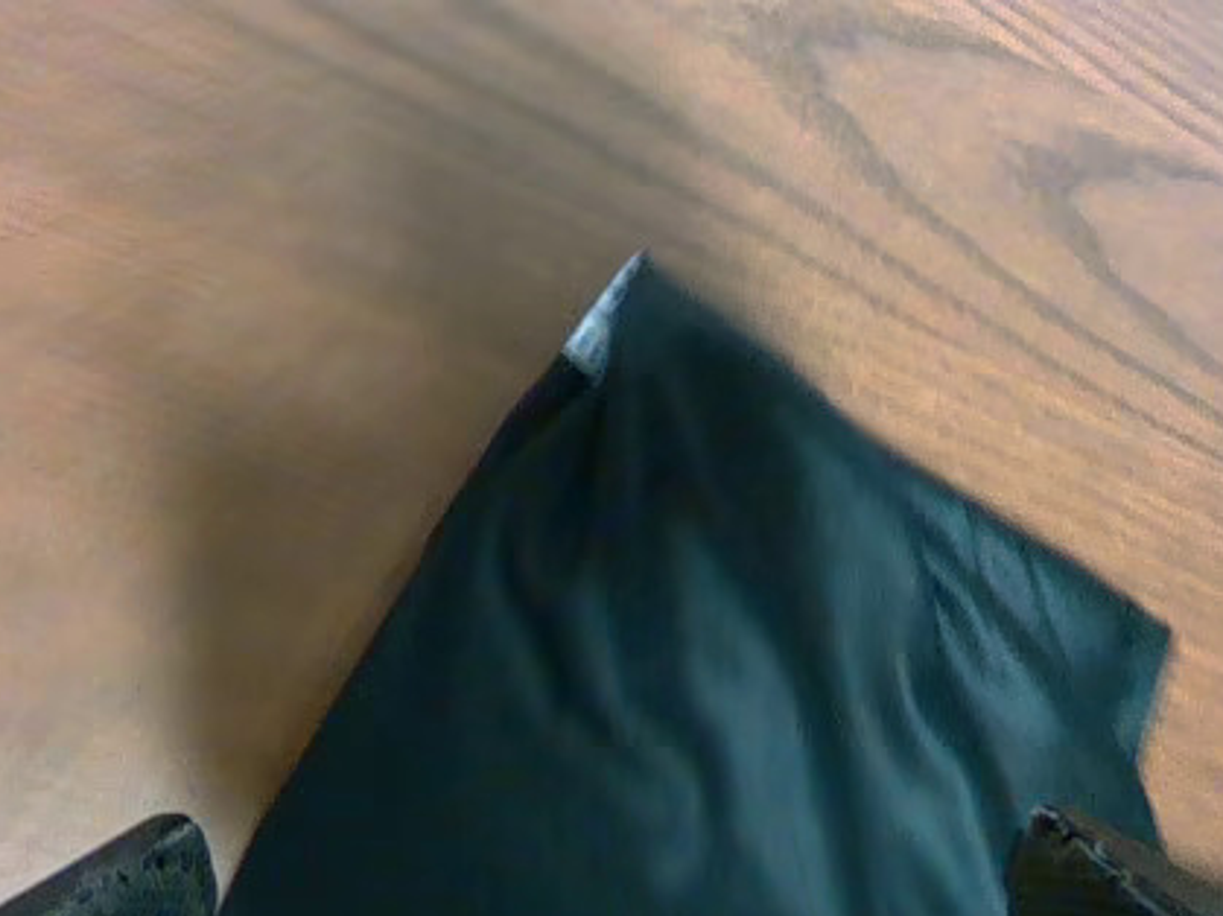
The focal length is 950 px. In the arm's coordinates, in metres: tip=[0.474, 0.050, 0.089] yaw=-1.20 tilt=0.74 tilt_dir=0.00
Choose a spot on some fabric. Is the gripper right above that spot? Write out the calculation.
Fabric: pixel (734, 689)
Going straight down, the gripper lands at: (450, 804)
Gap right in the image ~ 0.059 m
Gap up in the image ~ 0.023 m
Image right, in the arm's axes = (cos(yaw), sin(yaw)) = (cos(-1.20), sin(-1.20)) = (0.362, -0.932)
Image up, in the arm's axes = (-sin(yaw), cos(yaw)) = (0.932, 0.362)
Move = gap right * image right + gap up * image up = 0.059 * (0.362, -0.932) + 0.023 * (0.932, 0.362) = (0.043, -0.047) m
Goal = tip + move = (0.474, 0.050) + (0.043, -0.047) = (0.517, 0.003) m
Distance to move = sqrt(0.043**2 + (-0.047)**2) = 0.064 m
Lined up (within 0.02 m)? 0.064 >= 0.02, so no
